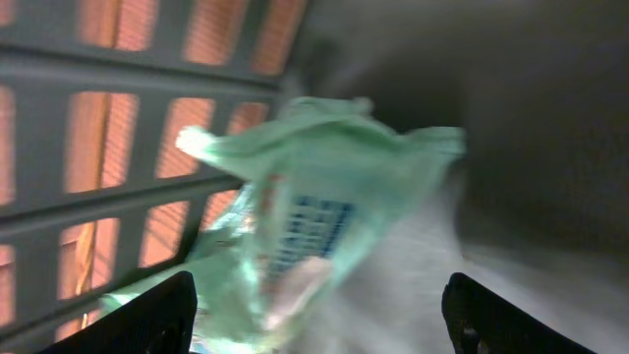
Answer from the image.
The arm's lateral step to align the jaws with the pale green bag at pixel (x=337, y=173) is 0.006 metres to the right.
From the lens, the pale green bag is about 0.079 metres away.
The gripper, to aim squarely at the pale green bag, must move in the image up.
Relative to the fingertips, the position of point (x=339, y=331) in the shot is lower.
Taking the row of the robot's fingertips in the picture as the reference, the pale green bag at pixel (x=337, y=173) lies above it.
